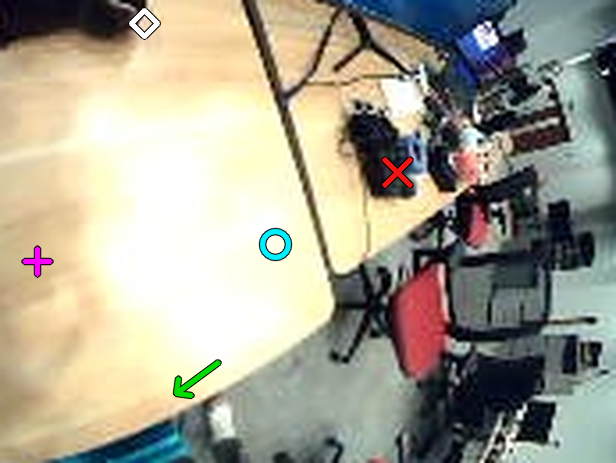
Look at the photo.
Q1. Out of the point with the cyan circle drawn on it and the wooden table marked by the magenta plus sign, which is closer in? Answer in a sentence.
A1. The wooden table marked by the magenta plus sign is nearer.

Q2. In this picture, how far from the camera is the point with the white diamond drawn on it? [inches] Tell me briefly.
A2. Maybe 9.6 in.

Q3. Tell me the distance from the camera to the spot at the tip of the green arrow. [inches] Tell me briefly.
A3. Looks like 10.4 in.

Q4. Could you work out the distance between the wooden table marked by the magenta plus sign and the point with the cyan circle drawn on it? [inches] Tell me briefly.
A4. Just about 11.2 in.

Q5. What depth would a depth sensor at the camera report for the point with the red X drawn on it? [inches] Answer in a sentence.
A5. I'd say 22.4 in.

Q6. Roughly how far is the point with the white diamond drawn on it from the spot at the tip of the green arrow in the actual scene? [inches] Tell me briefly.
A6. Roughly 18.6 in.

